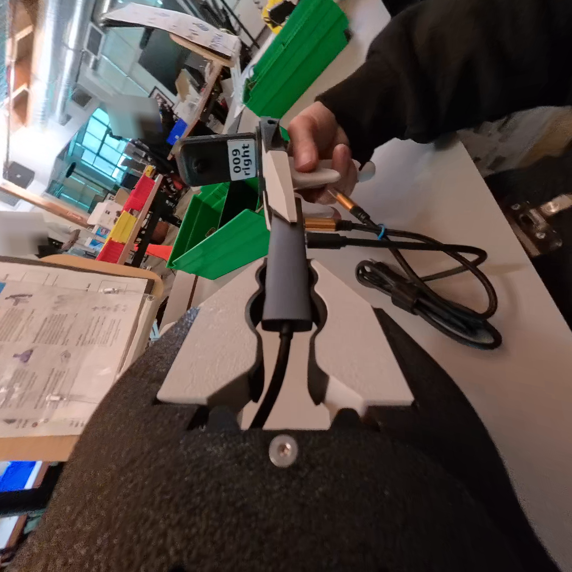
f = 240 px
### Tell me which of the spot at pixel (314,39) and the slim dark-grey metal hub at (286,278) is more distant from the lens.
spot at pixel (314,39)

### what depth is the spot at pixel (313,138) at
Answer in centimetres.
22.1

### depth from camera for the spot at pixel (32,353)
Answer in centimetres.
39.2

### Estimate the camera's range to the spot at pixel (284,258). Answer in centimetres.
12.3

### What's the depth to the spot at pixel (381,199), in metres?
0.302

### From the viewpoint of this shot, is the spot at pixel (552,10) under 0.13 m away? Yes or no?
no

